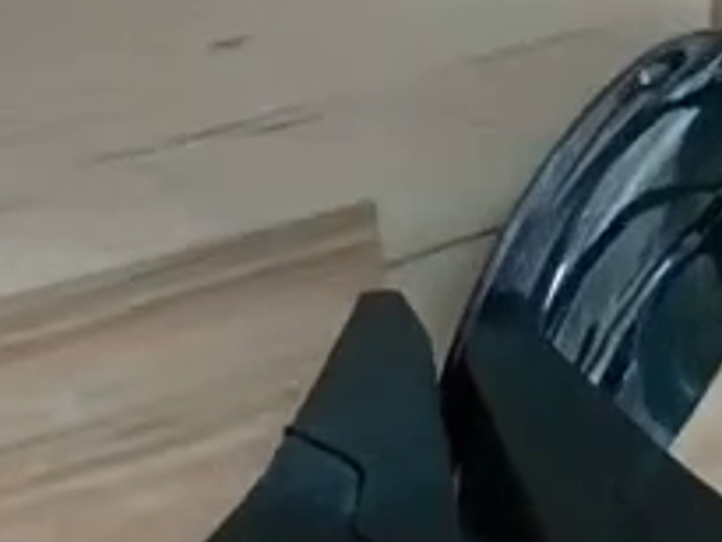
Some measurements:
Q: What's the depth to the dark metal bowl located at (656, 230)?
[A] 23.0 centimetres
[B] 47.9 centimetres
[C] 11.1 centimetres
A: C
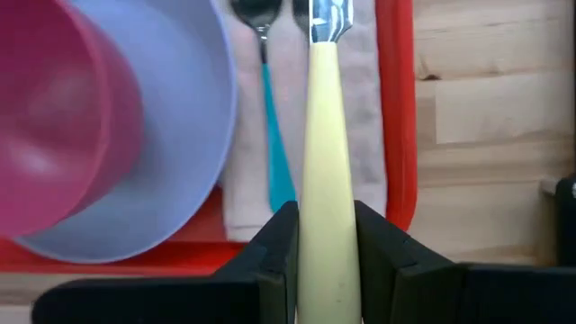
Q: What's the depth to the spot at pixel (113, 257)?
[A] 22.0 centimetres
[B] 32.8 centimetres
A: A
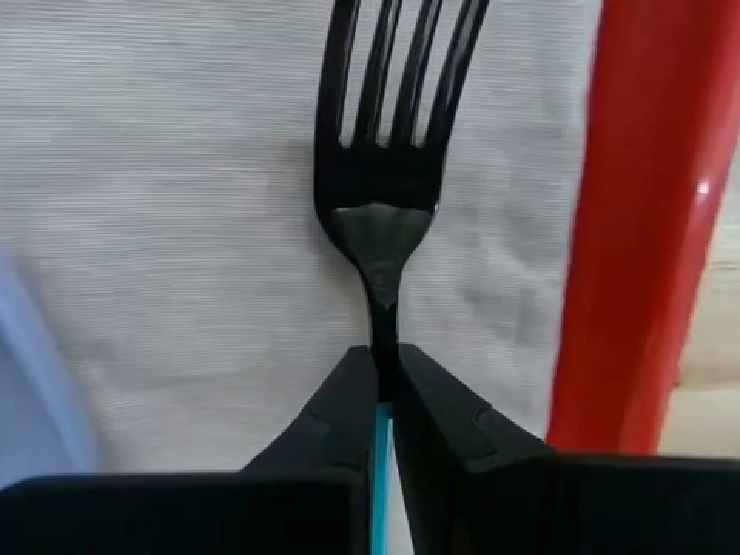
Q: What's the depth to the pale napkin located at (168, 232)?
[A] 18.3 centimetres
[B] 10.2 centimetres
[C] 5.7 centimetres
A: B
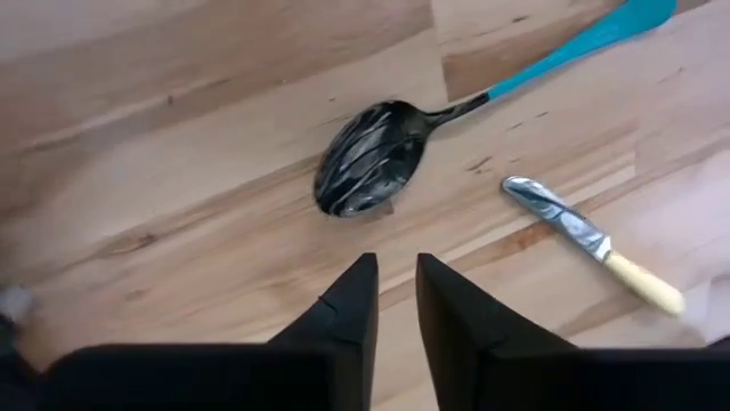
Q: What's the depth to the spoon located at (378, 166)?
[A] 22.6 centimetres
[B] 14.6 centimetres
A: B
